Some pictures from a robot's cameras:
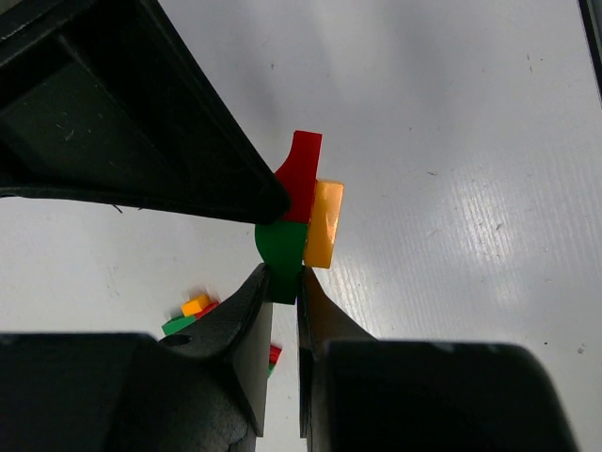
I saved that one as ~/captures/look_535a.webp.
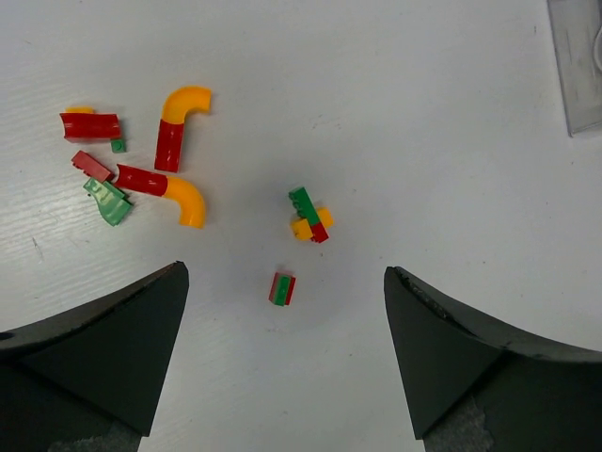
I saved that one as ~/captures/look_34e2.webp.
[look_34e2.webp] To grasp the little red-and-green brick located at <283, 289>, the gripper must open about 1.9 cm.
